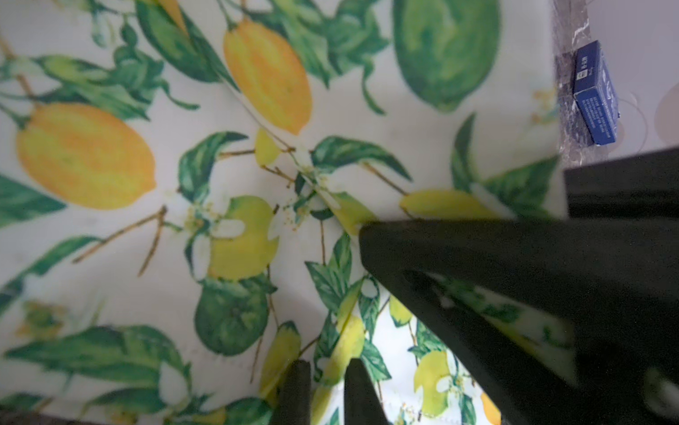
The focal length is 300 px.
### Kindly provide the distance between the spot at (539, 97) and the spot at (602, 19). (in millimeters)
My estimate is 547 millimeters.

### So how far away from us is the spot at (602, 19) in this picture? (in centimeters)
That's 42.4 centimeters.

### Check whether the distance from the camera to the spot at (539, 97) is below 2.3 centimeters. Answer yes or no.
no

